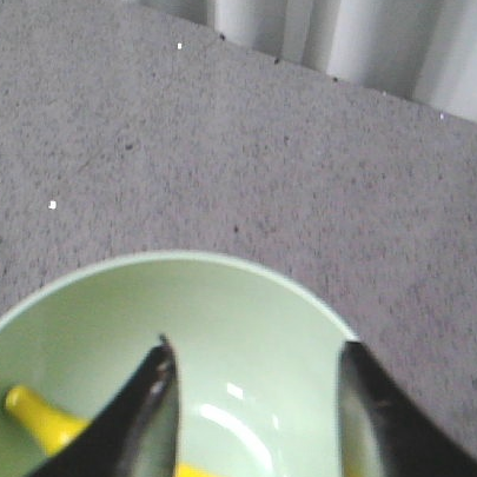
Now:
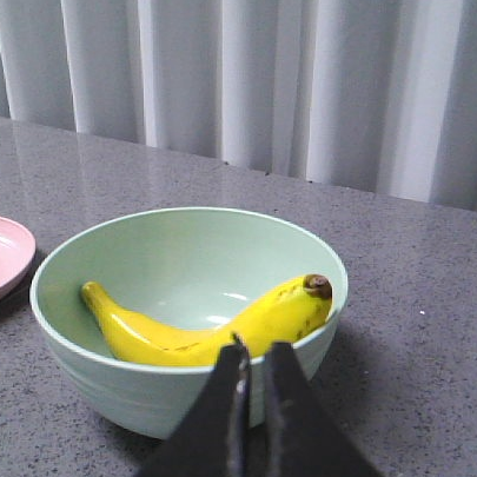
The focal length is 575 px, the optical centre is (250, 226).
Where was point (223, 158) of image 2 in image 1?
[217, 26]
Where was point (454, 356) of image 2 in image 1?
out of view
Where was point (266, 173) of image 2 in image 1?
[276, 60]
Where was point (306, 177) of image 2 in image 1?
[329, 69]
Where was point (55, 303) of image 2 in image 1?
out of view
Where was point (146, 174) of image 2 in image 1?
[112, 59]
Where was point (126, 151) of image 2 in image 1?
[84, 7]
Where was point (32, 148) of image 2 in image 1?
out of view
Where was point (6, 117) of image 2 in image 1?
out of view
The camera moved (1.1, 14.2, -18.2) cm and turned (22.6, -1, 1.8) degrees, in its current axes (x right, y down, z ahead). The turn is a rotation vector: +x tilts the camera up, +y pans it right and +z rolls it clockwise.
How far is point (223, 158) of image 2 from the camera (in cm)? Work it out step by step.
Same point in image 1: (217, 26)
Lens distortion: small
With the camera's turn undone = (217, 26) rotated by (-22.6, 1, -1.8) degrees = (226, 261)
Shift in y = 261 - 158 = 103 px
Pixels from centre = 261 - 226 = 35 px
Depth = (focal length × move down - pixels from centre × move ahead) / shift = (575 × 14.2 - 35 × (-18.2)) / 103 = (8165 - (-637)) / 103 = 8802 / 103 = 85.5 cm
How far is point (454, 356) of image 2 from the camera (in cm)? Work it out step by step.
Same point in image 1: out of view, so can't triangulate
Depth ≈ 44.5 cm
